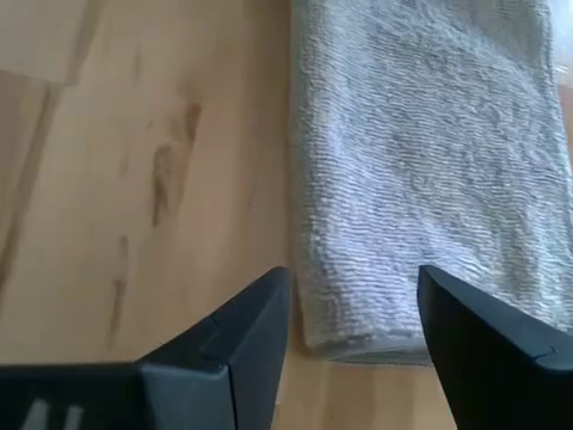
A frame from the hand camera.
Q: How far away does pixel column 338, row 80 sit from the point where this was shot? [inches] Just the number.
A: 6.6
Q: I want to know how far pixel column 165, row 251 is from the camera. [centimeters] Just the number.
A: 13.7
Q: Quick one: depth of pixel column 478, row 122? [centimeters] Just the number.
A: 18.1
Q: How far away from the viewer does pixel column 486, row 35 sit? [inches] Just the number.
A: 7.9
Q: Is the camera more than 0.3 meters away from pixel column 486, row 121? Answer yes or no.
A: No
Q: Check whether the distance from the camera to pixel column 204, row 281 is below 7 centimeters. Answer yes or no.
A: No
